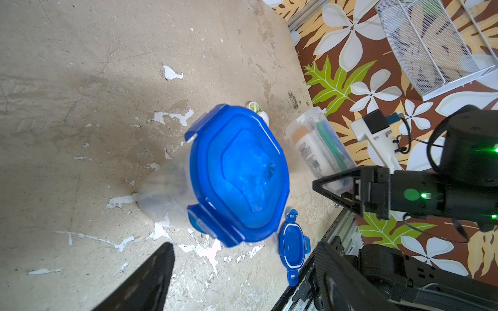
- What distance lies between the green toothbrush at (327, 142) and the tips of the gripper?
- 256 mm
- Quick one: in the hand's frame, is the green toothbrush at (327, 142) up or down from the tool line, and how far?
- 32 mm down
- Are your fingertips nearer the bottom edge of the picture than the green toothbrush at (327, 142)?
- yes
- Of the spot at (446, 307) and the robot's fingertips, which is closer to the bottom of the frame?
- the spot at (446, 307)
